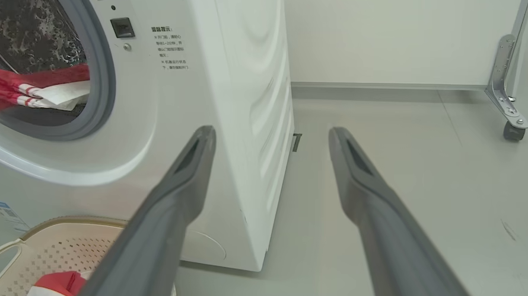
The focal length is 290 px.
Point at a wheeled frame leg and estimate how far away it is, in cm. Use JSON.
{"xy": [515, 126], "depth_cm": 70.1}
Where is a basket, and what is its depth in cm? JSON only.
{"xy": [67, 243], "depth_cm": 52.4}
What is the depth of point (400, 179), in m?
0.679
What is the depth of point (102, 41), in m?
0.317
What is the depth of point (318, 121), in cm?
91.9
